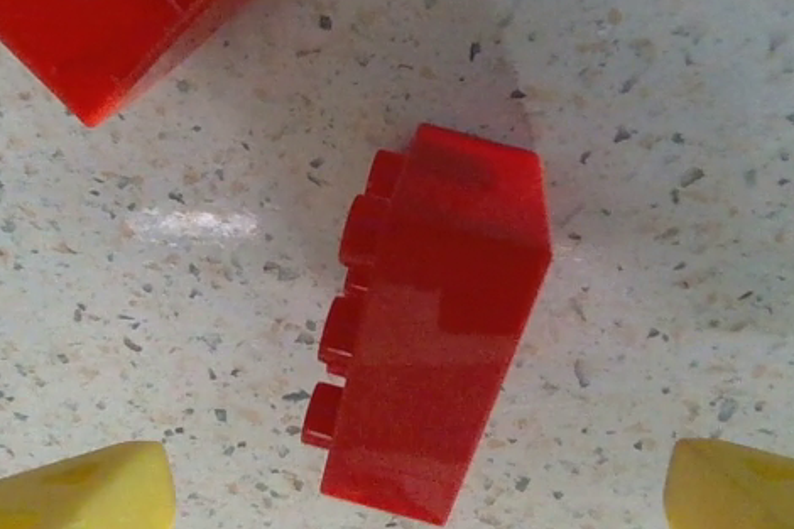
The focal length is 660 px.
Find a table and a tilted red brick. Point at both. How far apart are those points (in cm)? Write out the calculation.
Table: at (744, 70), depth ≈ 9.1 cm
Tilted red brick: at (431, 323), depth ≈ 8.1 cm
Gap in the image plane ≈ 5.5 cm
Depth gap = 9.1 - 8.1 = 1.0 cm
Distance = sqrt(gap in the image plane^2 + depth gap^2) = sqrt(5.5^2 + 1.0^2) = 5.6 cm
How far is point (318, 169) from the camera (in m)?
0.107
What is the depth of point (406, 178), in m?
0.084
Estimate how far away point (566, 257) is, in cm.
10.8
